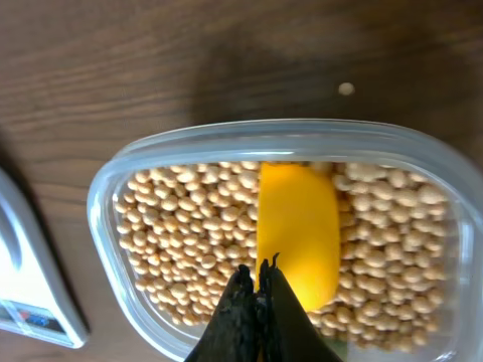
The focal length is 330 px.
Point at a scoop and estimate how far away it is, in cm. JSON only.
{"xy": [298, 227], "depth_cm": 12.2}
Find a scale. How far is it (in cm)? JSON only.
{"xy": [21, 303], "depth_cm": 31.7}
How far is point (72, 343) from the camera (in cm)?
32.4
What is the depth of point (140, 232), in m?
0.15
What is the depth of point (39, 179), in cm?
26.6
